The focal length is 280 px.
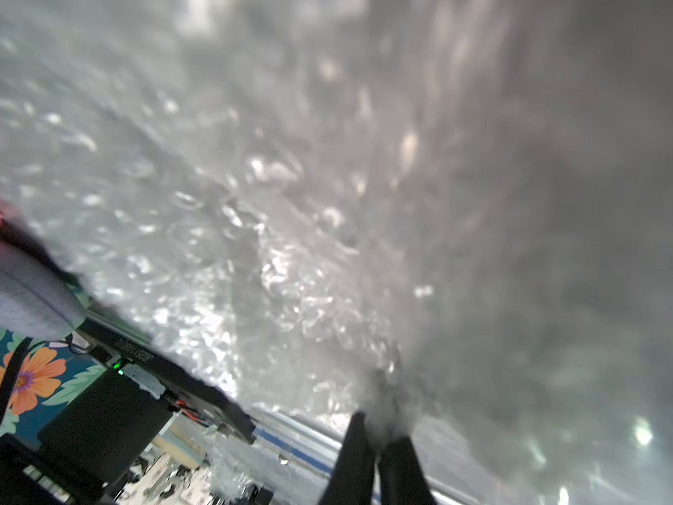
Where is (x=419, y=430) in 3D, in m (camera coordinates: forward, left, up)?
(0.099, -0.030, -0.059)

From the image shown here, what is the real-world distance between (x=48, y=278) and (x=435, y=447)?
0.235m

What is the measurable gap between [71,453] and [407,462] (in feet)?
0.834

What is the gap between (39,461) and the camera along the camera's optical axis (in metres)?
0.203

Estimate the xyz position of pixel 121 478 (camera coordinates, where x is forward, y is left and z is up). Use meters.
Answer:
(0.216, 0.151, -0.149)

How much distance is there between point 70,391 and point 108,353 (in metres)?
0.363

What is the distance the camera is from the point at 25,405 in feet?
1.523

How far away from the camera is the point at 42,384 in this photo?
476mm

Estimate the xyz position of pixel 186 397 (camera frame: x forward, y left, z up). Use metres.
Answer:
(0.219, 0.108, -0.099)

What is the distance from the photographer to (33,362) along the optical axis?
470mm

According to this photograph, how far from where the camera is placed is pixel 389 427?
0.075 meters

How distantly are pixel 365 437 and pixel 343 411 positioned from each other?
0.030 meters

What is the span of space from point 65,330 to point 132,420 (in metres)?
0.080

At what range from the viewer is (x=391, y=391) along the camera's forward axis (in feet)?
0.280

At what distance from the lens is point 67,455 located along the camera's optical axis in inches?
8.16

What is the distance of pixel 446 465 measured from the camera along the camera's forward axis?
0.107 m

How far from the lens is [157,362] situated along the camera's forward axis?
224 millimetres
